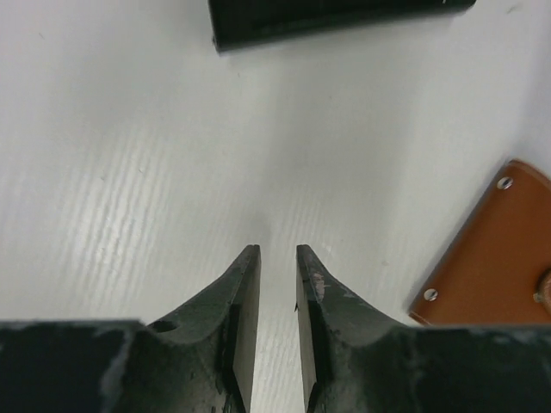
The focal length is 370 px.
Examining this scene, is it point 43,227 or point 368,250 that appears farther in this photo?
point 368,250

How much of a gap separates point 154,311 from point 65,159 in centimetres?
8.1

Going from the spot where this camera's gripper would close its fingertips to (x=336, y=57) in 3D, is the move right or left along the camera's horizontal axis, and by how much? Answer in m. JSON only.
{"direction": "right", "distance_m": 0.030}

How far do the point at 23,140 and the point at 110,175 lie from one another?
0.129 ft

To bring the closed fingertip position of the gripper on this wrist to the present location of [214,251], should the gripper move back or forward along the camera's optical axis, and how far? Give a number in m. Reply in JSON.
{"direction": "forward", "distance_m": 0.033}

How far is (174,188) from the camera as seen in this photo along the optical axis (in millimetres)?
177

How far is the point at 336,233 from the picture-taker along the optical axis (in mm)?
192

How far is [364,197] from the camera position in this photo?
194mm

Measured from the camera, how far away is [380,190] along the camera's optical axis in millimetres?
195

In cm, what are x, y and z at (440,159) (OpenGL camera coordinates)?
(9.0, 2.6, -20.0)

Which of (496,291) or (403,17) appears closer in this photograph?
(403,17)

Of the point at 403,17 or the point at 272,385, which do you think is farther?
the point at 272,385

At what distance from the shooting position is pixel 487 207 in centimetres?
19.5

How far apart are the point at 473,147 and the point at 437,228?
0.162 feet

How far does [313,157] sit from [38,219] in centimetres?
13.1

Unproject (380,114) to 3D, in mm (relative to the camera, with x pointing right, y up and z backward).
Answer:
(55, 48, -193)

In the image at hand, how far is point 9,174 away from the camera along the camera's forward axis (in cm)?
16.5

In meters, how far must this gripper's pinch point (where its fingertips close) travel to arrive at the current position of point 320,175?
0.06

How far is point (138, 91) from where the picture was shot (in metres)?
0.17

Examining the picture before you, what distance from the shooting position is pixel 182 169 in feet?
0.58

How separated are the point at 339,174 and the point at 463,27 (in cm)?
10.6

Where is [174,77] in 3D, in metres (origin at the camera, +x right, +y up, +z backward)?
(-0.047, 0.061, -0.175)

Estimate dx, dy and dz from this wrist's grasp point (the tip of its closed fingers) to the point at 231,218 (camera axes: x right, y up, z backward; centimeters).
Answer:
(-2.2, 1.3, -3.3)

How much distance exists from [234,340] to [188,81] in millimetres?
132

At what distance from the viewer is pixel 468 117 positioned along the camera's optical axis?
0.20 meters
